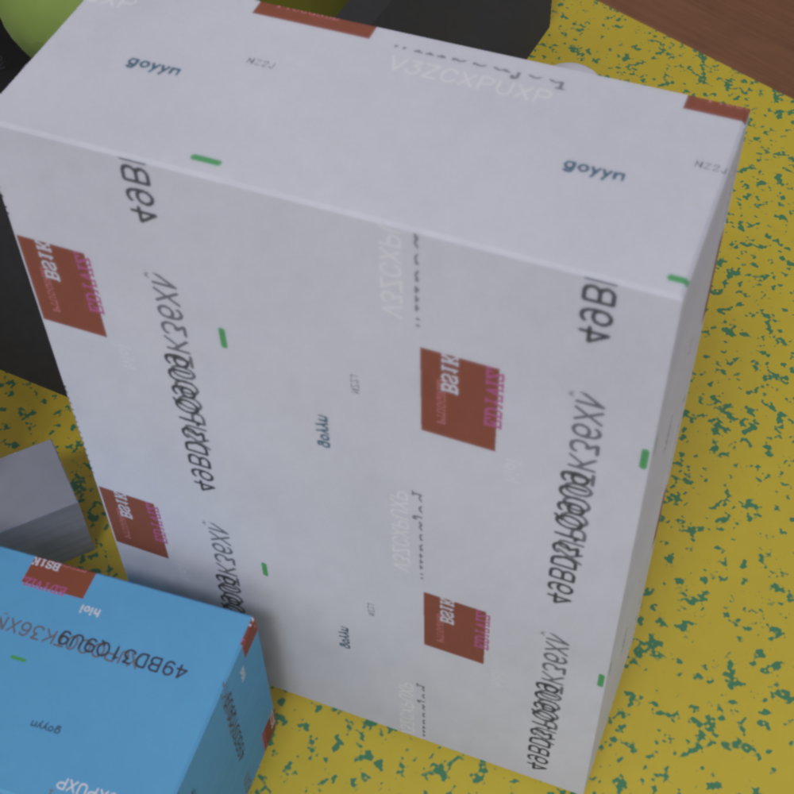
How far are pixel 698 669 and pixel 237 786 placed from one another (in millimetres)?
156

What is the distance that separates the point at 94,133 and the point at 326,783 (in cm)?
23.3

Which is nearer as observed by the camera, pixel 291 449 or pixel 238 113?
pixel 238 113

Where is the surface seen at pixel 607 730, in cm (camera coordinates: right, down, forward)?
(6.8, 10.7, 44.4)

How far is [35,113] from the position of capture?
0.29 m

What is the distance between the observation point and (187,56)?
304 mm

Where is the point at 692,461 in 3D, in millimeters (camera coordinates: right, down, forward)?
(110, 24, 511)

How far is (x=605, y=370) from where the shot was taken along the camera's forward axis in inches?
10.92

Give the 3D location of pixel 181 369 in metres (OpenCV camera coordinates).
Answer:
(-0.052, -0.007, 0.335)

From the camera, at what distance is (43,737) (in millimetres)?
371

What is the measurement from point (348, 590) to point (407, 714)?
0.07 metres

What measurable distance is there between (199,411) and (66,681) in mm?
93

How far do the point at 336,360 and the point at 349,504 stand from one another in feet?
0.19

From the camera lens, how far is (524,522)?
12.93 inches

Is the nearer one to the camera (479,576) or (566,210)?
(566,210)

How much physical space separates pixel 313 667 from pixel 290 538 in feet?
0.24

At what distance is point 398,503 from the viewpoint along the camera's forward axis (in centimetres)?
34.3

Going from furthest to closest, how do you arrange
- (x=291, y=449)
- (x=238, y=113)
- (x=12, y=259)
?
(x=12, y=259) → (x=291, y=449) → (x=238, y=113)

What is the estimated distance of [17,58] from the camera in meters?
0.66

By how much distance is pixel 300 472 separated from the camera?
1.147 ft

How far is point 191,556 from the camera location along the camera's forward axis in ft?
1.34

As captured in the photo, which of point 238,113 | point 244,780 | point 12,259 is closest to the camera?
point 238,113

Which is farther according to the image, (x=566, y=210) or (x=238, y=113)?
(x=238, y=113)
